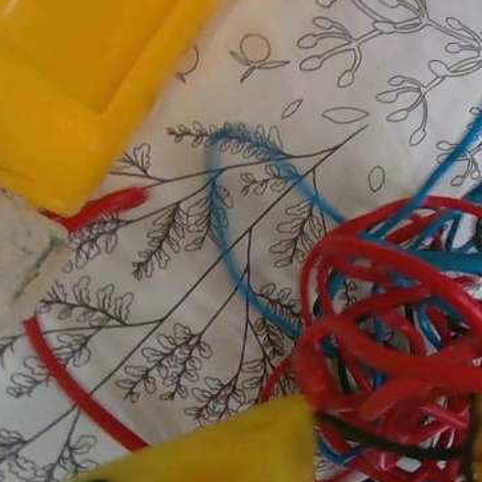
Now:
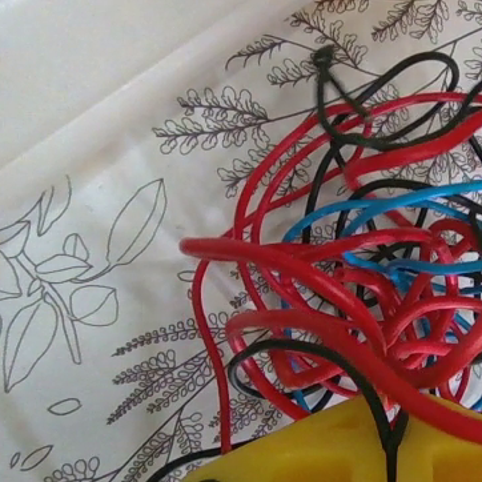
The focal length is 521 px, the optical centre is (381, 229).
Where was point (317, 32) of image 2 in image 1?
[58, 306]
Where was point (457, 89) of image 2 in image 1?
[268, 288]
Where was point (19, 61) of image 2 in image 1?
out of view
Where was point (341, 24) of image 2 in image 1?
[88, 280]
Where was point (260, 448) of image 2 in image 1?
on the gripper
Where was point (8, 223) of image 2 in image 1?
out of view
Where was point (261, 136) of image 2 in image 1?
[23, 464]
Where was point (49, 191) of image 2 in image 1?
out of view
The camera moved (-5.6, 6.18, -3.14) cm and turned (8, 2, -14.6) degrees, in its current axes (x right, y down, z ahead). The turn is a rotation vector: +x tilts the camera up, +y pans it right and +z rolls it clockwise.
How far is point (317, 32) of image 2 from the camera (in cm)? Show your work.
Match in image 1: (58, 306)
Lens distortion: small
Without the rotation = (58, 306) rotated by (-8, -2, 14.6) degrees = (7, 293)
Parallax in x = 7 - 317 = -310 px
Pixels from centre = 7 - 381 = -374 px
Depth = (focal length * move right - pixels from centre * move ahead) / parallax = (521 * (-5.6) - (-374) * (-3.14)) / (-310) = (-2917.6 - 1174.36) / (-310) = -4091.96 / (-310) = 13.2 cm
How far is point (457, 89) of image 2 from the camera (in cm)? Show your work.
Match in image 1: (268, 288)
Lens distortion: small
Without the rotation = (268, 288) rotated by (-8, -2, 14.6) degrees = (225, 329)
Parallax in y = 329 - 89 = 240 px
Pixels from centre = 329 - 229 = 100 px
Depth = (focal length * move down - pixels from centre * move ahead) / parallax = (521 * 6.18 - 100 * (-3.14)) / 240 = (3219.78 - (-314)) / 240 = 3533.78 / 240 = 14.7 cm
